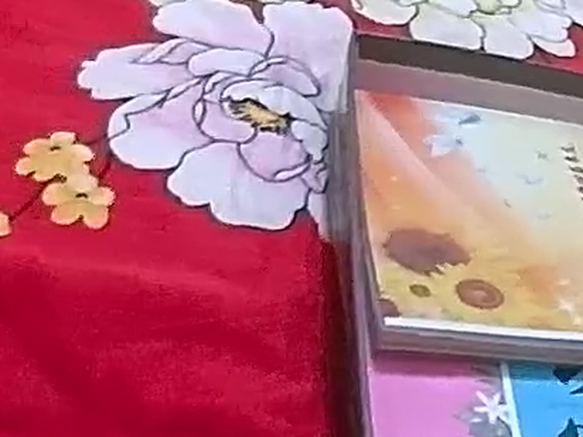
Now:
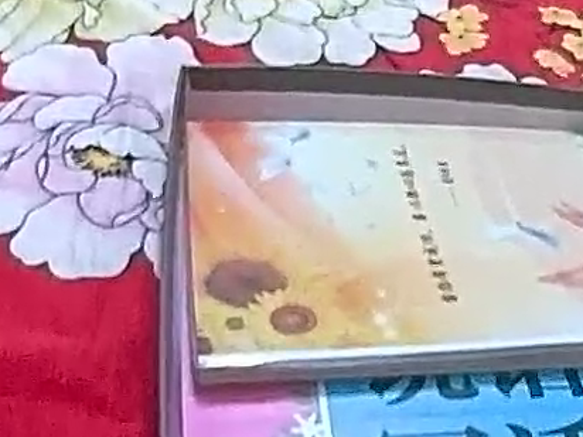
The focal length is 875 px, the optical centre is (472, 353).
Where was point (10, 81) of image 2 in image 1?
[161, 24]
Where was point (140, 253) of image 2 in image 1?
[304, 212]
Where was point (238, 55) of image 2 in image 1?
[398, 34]
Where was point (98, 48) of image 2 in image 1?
[254, 6]
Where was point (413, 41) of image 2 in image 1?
[569, 47]
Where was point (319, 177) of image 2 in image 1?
[491, 161]
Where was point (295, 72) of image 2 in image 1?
[462, 56]
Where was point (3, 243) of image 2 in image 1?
[159, 179]
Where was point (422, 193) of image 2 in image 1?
out of view
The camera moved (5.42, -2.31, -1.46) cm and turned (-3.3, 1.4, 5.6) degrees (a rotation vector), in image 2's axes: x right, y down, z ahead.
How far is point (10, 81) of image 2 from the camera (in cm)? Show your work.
Match in image 1: (161, 24)
Lens distortion: too large to triangulate
Depth by eye ≈ 34.8 cm
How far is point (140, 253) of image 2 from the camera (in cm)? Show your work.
Match in image 1: (304, 212)
Lens distortion: too large to triangulate
Depth by eye ≈ 31.6 cm
